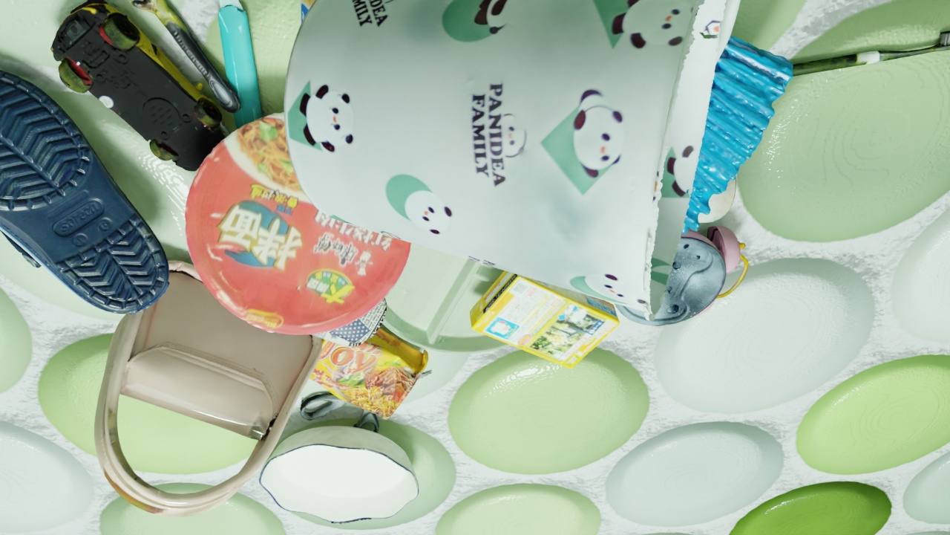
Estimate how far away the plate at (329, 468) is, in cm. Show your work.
Edges: (260, 476), (415, 476)
Real size ≈ 20.6 cm
Apparent size = 415 - 260 = 155 px
Focal length ≈ 680 px
Depth = focal length * real size / apparent size = 680 * 20.6 / 155 = 90.4 cm
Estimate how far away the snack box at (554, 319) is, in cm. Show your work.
Edges: (483, 295), (601, 341)
Real size ≈ 13.7 cm
Apparent size = sqrt((601 - 483)^2 + (341 - 295)^2) = 127 px
Depth = focal length * real size / apparent size = 680 * 13.7 / 127 = 73.4 cm
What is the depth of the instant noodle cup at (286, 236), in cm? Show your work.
Edges: (205, 158), (363, 316)
Real size ≈ 20.1 cm
Apparent size = sqrt((363 - 205)^2 + (316 - 158)^2) = 223 px
Depth = focal length * real size / apparent size = 680 * 20.1 / 223 = 61.3 cm
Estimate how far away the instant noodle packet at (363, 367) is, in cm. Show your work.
Edges: (324, 341), (410, 391)
Real size ≈ 11.5 cm
Apparent size = sqrt((410 - 324)^2 + (391 - 341)^2) = 99 px
Depth = focal length * real size / apparent size = 680 * 11.5 / 99 = 79.0 cm
